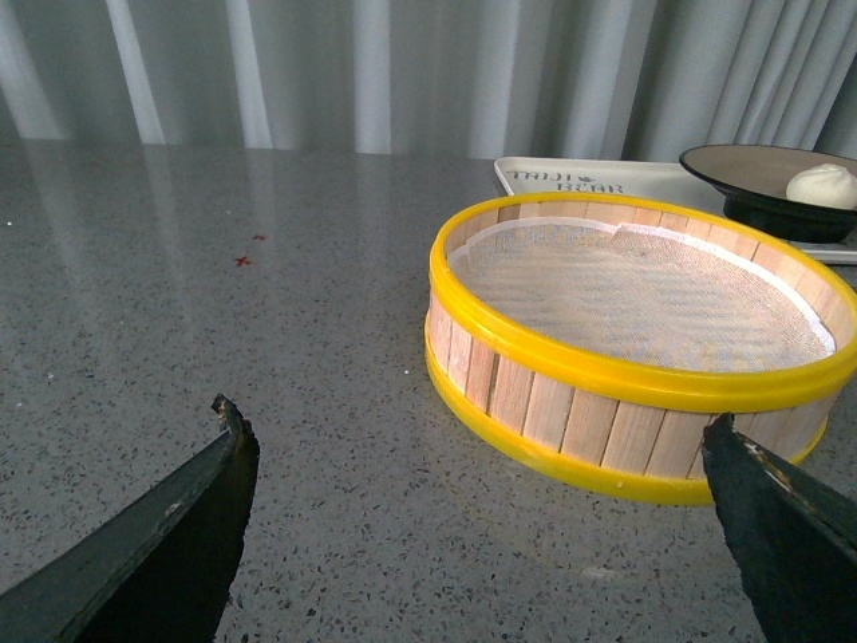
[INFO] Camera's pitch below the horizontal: 31 deg
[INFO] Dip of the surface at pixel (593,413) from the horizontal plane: 88 deg
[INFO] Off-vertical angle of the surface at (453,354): 2 deg
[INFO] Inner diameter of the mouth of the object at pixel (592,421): 0.216m
